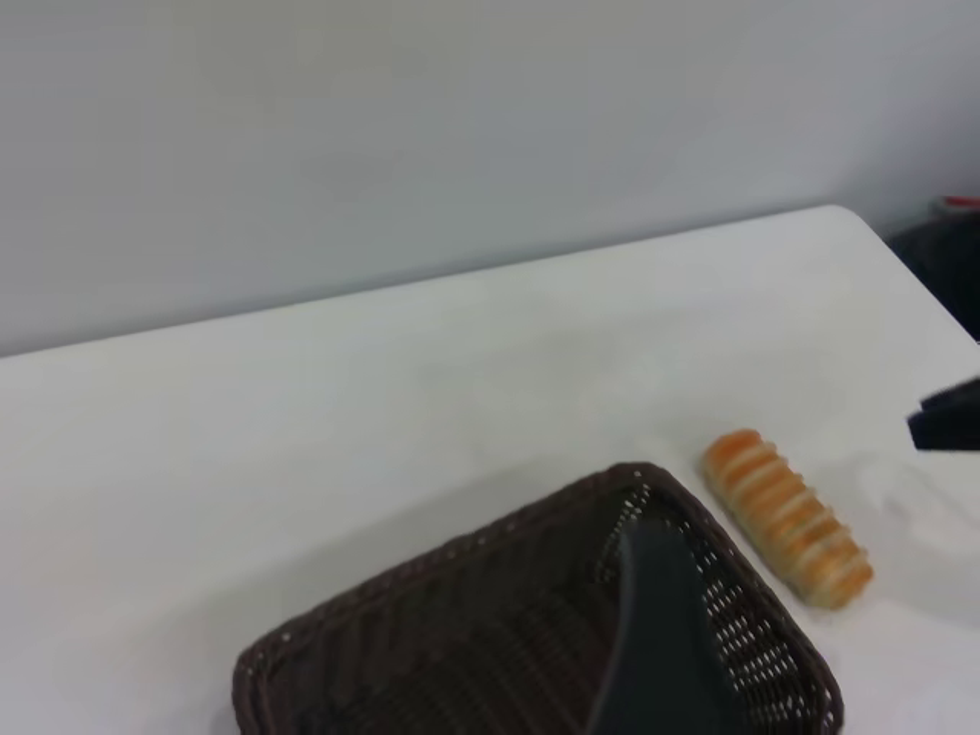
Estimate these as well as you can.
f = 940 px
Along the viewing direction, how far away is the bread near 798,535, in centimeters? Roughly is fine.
67

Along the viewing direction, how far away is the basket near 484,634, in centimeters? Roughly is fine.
59

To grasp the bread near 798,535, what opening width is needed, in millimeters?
57

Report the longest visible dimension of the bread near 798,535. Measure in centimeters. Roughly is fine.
15

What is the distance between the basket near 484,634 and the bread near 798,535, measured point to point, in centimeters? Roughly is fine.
24

